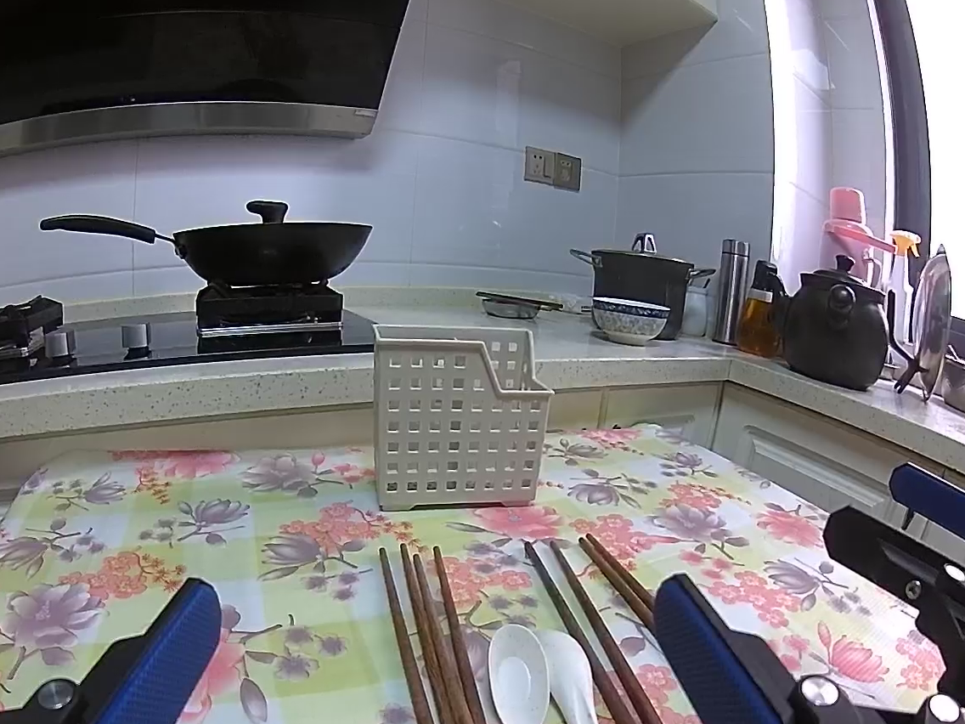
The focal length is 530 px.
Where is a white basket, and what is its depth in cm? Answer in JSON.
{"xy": [461, 404], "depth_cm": 42.5}
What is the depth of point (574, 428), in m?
0.73
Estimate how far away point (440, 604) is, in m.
0.33
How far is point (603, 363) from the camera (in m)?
0.67
